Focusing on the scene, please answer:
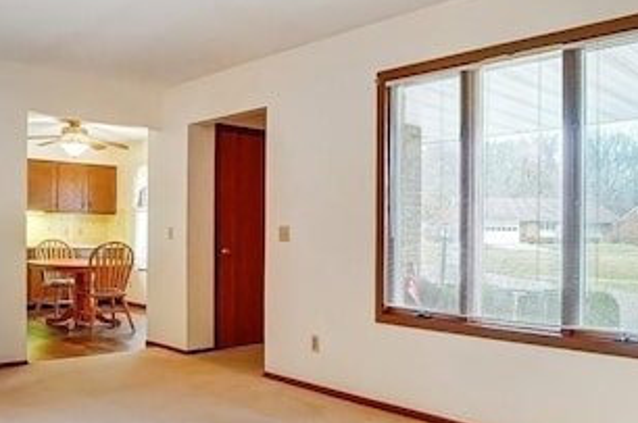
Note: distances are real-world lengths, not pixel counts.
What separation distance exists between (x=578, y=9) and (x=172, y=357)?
436 centimetres

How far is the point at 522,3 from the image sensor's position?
345 cm

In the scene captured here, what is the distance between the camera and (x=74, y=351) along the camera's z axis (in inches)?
247

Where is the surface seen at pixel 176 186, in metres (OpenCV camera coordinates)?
(-1.28, -0.23, 6.20)

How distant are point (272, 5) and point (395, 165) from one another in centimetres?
122

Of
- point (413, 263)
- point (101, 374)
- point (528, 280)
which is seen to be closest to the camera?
point (528, 280)

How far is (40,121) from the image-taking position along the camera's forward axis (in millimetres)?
7824

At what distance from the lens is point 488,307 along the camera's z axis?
143 inches

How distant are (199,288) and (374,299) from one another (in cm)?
234

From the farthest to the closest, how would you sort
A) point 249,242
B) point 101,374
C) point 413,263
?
point 249,242 > point 101,374 > point 413,263

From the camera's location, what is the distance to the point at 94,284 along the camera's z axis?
23.8ft

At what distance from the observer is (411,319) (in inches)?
157

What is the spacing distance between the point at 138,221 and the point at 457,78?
6.45m

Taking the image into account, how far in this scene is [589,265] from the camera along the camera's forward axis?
3.14m

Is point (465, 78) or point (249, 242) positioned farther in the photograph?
point (249, 242)

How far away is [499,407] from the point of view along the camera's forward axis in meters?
3.47

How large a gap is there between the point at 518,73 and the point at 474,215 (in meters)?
0.83

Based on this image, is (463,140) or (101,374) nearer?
(463,140)

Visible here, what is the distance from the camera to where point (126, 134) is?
8540mm

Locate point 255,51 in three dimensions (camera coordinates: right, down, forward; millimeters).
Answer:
(-457, -1202, 5016)

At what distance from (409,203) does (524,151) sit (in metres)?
0.87

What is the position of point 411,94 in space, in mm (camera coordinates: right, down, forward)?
(596, -734, 4116)
